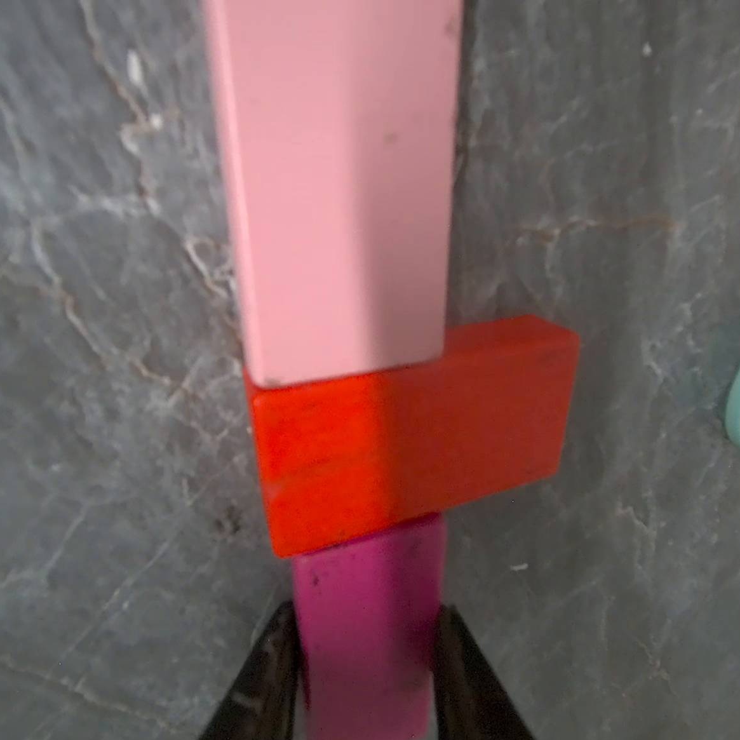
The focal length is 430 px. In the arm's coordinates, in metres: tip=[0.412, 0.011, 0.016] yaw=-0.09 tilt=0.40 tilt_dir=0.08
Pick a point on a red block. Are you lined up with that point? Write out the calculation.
Red block: at (382, 448)
Going straight down, the gripper lands at: (373, 626)
Error right in the picture ≈ -0.002 m
Error up in the picture ≈ 0.048 m
Picture right, in the arm's axes = (cos(yaw), sin(yaw)) = (cos(-0.09), sin(-0.09)) = (0.996, -0.090)
Picture up, in the arm's axes = (-sin(yaw), cos(yaw)) = (0.090, 0.996)
Move = error right × picture right + error up × picture up = -0.002 × (0.996, -0.090) + 0.048 × (0.090, 0.996) = (0.002, 0.048) m
New position = tip + move = (0.412, 0.011) + (0.002, 0.048) = (0.414, 0.059) m
Length of the move = √(0.002² + 0.048²) = 0.048 m
Lined up (within 0.02 m)? 0.048 ≥ 0.02, so no
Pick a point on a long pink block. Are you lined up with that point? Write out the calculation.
Long pink block: at (336, 75)
Going straight down, the gripper lands at: (373, 626)
Error right in the picture ≈ -0.008 m
Error up in the picture ≈ 0.095 m
Picture right, in the arm's axes = (cos(yaw), sin(yaw)) = (cos(-0.09), sin(-0.09)) = (0.996, -0.090)
Picture up, in the arm's axes = (-sin(yaw), cos(yaw)) = (0.090, 0.996)
Move = error right × picture right + error up × picture up = -0.008 × (0.996, -0.090) + 0.095 × (0.090, 0.996) = (0.001, 0.095) m
New position = tip + move = (0.412, 0.011) + (0.001, 0.095) = (0.413, 0.106) m
Length of the move = √(0.001² + 0.095²) = 0.095 m
Lined up (within 0.02 m)? 0.095 ≥ 0.02, so no
